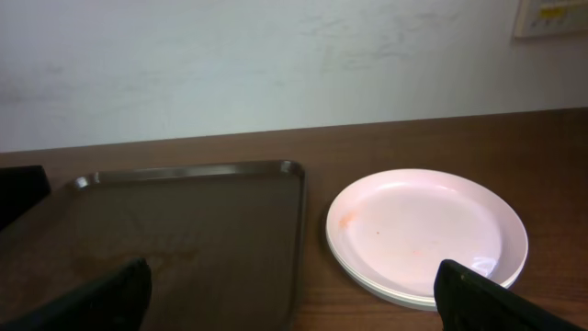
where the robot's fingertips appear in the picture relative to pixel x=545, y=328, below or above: above
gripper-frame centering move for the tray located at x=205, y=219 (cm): left 11.6, down 16.0
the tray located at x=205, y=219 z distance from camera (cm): 39.6
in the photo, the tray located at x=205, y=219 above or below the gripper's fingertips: above
